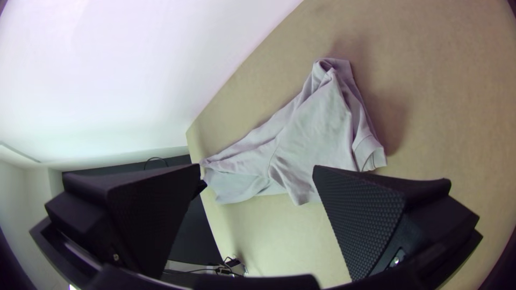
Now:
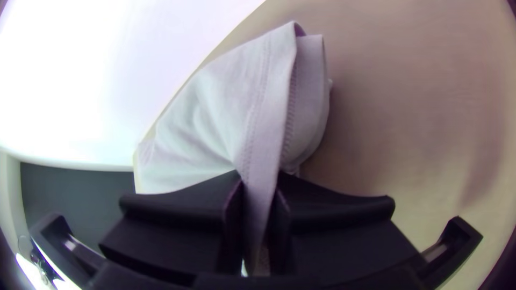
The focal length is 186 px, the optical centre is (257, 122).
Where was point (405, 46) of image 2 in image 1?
[367, 20]
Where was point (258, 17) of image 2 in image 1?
[302, 11]
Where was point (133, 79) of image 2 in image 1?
[213, 55]
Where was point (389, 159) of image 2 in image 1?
[368, 61]
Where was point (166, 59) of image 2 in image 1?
[240, 39]
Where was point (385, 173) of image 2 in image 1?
[368, 66]
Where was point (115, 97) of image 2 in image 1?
[193, 72]
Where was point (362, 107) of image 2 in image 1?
[354, 45]
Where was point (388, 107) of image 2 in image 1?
[364, 43]
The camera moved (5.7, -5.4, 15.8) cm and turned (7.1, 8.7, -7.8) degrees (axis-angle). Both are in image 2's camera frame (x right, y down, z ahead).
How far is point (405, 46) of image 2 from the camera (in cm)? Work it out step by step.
Same point in image 1: (367, 20)
Lens distortion: too large to triangulate
Estimated depth ≈ 6.7 cm
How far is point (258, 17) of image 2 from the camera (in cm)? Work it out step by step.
Same point in image 1: (302, 11)
Lens distortion: too large to triangulate
Estimated depth ≈ 15.0 cm
